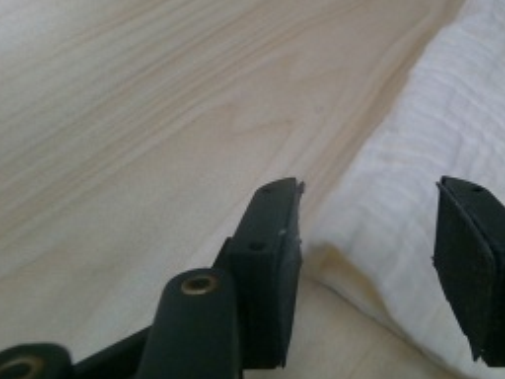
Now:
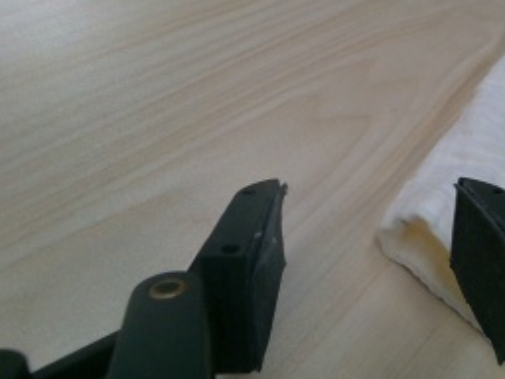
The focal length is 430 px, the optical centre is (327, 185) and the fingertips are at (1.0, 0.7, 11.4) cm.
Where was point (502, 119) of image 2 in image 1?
[431, 109]
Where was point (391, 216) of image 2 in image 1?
[306, 241]
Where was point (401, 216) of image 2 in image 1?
[313, 242]
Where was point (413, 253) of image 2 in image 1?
[337, 275]
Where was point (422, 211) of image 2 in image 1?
[331, 237]
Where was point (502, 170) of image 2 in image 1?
[428, 170]
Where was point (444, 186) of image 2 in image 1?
[362, 200]
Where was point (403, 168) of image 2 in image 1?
[329, 177]
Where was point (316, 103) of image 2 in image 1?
[231, 114]
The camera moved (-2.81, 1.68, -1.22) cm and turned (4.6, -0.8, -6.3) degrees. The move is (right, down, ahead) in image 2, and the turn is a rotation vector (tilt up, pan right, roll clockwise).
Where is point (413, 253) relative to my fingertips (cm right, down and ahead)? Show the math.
Same point in image 1: (337, 275)
Lens distortion: small
Corrected for the turn = (337, 275) rotated by (-4.6, 0.8, 6.3) degrees = (331, 313)
Disparity in x = 331 - 413 = -82 px
Pixels from centre = 331 - 327 = 4 px
Depth = (focal length * move right - pixels from centre * move ahead) / disparity = (430 * (-2.81) - 4 * (-1.22)) / (-82) = (-1208.3 - (-4.88)) / (-82) = -1203.42 / (-82) = 14.7 cm
Right of the camera = (x - centre x) * depth / focal length = (413 - 327) * 14.7 / 430 = 2.9 cm
Down from the camera = (y - centre y) * depth / focal length = (253 - 185) * 14.7 / 430 = 2.3 cm
From the fingertips = (right, down, depth) - fingertips = (2.9, 2.3, 14.7) - (1.0, 0.7, 11.4) = (1.9, 1.6, 3.3) cm
Would closing now pinch that exact spot? no
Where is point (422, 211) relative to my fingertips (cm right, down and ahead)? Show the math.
Same point in image 1: (331, 237)
Lens distortion: small
Corrected for the turn = (331, 237) rotated by (-4.6, 0.8, 6.3) degrees = (329, 273)
Disparity in x = 329 - 422 = -93 px
Pixels from centre = 329 - 327 = 2 px
Depth = (focal length * move right - pixels from centre * move ahead) / disparity = (430 * (-2.81) - 2 * (-1.22)) / (-93) = (-1208.3 - (-2.44)) / (-93) = -1205.86 / (-93) = 13.0 cm
Right of the camera = (x - centre x) * depth / focal length = (422 - 327) * 13.0 / 430 = 2.9 cm
Down from the camera = (y - centre y) * depth / focal length = (211 - 185) * 13.0 / 430 = 0.8 cm
From the fingertips = (right, down, depth) - fingertips = (2.9, 0.8, 13.0) - (1.0, 0.7, 11.4) = (1.9, 0.1, 1.6) cm
Would closing now pinch that exact spot? no
